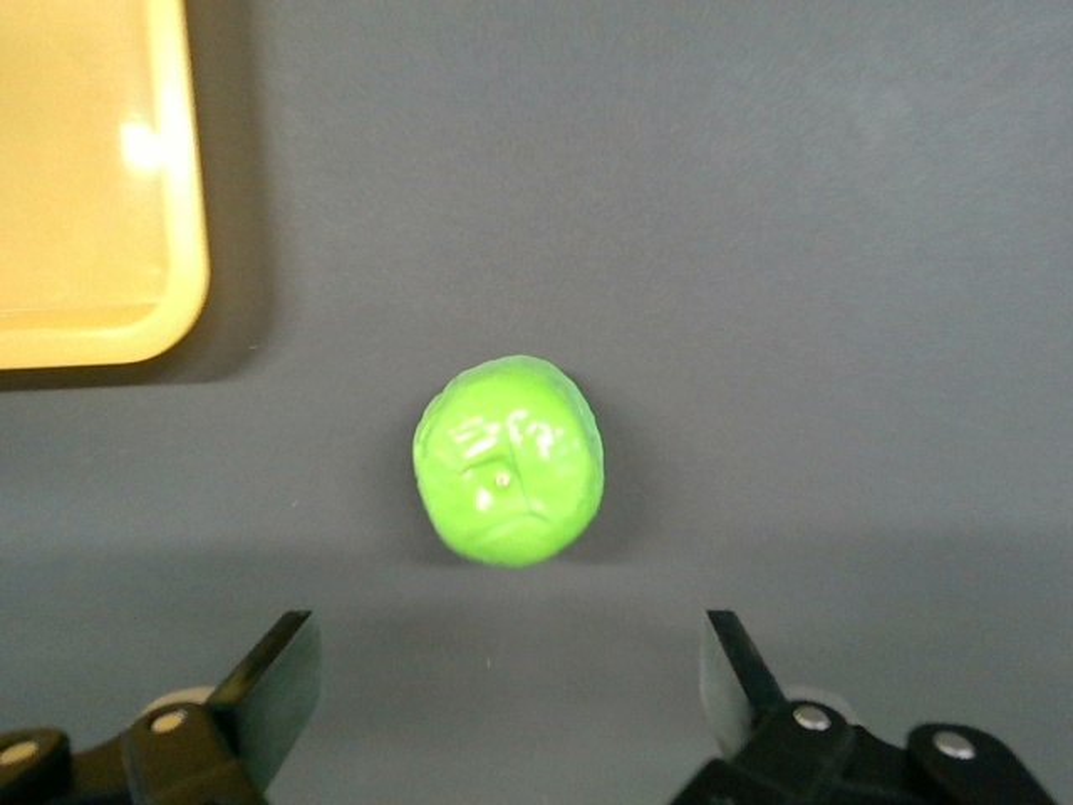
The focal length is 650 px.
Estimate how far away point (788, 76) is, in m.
0.26
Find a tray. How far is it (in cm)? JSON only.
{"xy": [101, 319], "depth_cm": 26.8}
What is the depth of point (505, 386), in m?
0.22
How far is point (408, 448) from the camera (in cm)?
28.1
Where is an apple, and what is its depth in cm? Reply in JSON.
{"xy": [508, 458], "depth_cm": 21.4}
